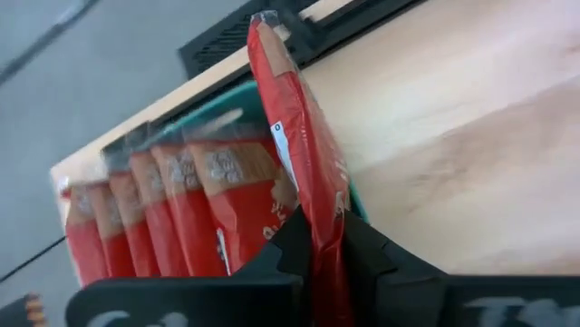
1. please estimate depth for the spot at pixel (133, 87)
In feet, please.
4.4 ft
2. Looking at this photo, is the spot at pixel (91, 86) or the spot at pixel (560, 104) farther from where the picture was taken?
The spot at pixel (91, 86)
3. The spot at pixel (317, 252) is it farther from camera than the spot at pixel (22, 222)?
No
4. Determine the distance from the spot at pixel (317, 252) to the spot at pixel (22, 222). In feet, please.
6.6 ft
